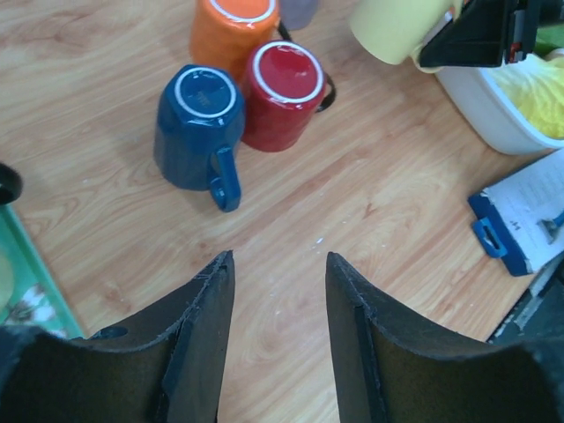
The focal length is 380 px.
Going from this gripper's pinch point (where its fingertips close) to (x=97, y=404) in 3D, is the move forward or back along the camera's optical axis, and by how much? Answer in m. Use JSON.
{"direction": "back", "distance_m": 0.104}

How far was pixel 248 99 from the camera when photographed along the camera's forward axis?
37.0cm

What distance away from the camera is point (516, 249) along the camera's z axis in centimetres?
45.6

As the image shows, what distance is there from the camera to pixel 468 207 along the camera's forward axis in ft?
1.612

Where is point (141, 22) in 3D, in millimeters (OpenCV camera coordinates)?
(-161, -217, 436)

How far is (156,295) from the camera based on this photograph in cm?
35.0

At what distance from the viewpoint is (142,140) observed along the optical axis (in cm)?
39.3

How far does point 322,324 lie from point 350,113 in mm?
262

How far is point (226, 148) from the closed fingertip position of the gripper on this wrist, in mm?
197

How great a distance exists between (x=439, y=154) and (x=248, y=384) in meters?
0.371

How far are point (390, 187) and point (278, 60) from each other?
204mm

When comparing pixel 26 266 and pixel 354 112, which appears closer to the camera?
pixel 26 266

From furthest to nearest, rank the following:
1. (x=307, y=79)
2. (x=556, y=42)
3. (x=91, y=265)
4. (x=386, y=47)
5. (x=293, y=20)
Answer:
(x=556, y=42) > (x=293, y=20) > (x=386, y=47) > (x=307, y=79) > (x=91, y=265)

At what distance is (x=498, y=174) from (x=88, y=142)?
514mm

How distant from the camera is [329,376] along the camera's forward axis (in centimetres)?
37.3

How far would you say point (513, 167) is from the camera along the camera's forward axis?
1.764 ft

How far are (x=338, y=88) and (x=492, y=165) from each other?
0.793ft

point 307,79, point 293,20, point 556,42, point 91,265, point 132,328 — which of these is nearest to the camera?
point 132,328

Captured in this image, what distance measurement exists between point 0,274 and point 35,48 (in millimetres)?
253

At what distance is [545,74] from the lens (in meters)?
0.486

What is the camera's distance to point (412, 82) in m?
0.533

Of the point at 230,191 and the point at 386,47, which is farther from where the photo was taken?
the point at 386,47

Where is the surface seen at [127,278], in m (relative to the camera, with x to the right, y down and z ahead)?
(-0.142, 0.061, 0.348)

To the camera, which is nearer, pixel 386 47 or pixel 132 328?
pixel 132 328

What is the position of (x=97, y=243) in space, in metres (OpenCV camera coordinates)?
(-0.170, 0.030, 0.349)

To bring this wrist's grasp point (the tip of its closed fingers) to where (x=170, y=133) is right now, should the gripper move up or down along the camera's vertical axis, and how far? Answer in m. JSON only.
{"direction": "up", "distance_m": 0.083}

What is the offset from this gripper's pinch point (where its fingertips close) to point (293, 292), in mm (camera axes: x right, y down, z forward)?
(12, 64, 240)
